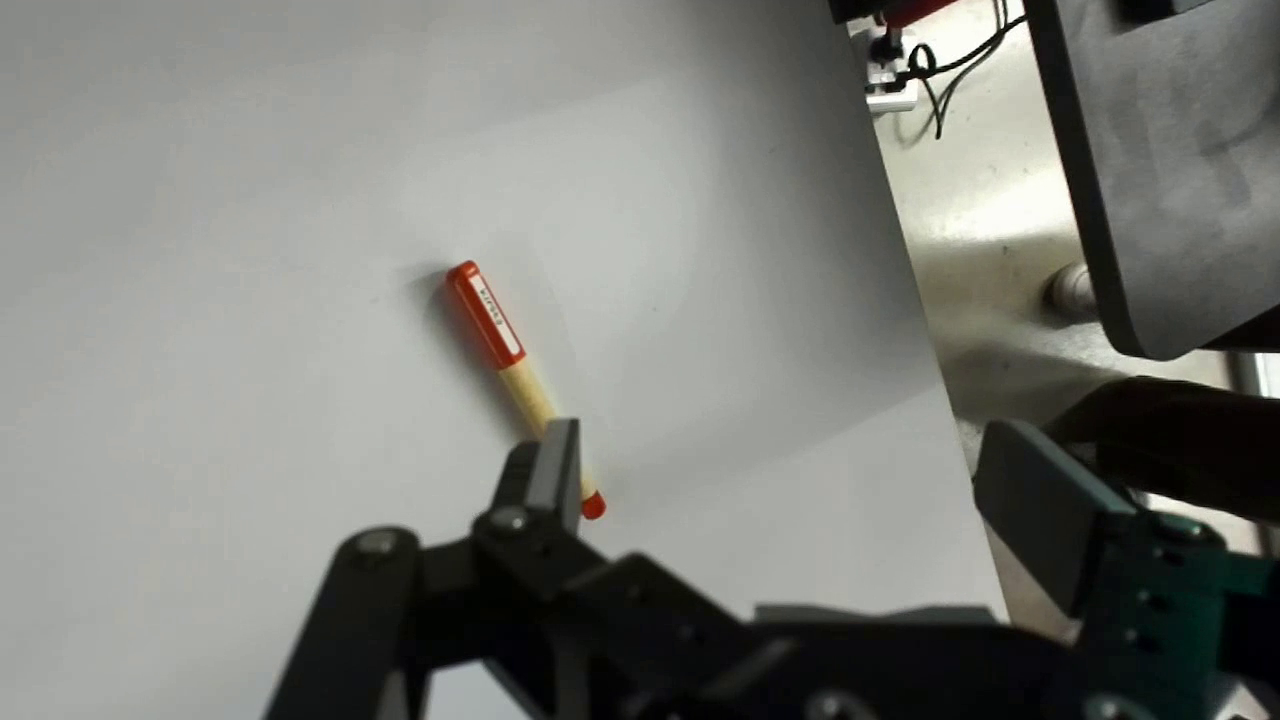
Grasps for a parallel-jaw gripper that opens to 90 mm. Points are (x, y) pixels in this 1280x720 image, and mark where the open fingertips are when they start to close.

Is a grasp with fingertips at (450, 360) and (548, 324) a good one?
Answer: Yes

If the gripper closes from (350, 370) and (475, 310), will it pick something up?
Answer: No

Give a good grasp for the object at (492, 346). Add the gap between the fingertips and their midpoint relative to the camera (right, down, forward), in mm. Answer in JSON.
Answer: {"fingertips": [[463, 365], [537, 324]], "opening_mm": 37, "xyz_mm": [-61, -7, 324]}

